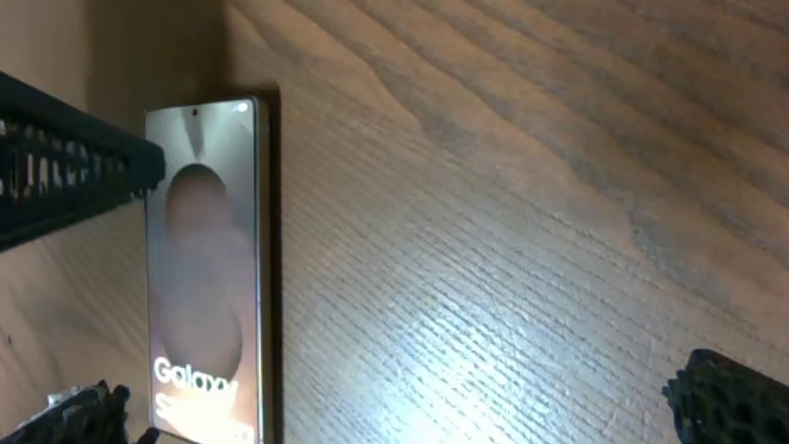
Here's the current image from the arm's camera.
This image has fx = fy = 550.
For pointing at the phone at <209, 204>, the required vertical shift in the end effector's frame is down.
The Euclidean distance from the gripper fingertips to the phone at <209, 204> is 172 mm.
